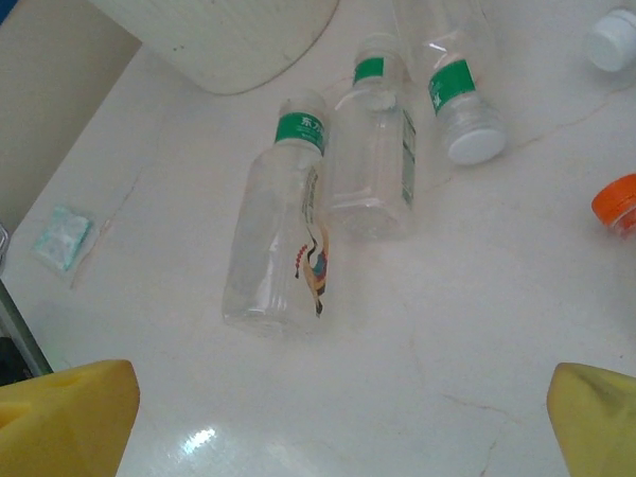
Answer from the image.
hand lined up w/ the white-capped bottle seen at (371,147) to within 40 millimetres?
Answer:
Yes
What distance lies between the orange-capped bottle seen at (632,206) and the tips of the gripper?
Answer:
193 millimetres
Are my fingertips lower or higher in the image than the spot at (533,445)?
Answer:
Higher
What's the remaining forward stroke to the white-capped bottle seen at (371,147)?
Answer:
211 millimetres
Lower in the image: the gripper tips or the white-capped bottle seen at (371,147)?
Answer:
The gripper tips
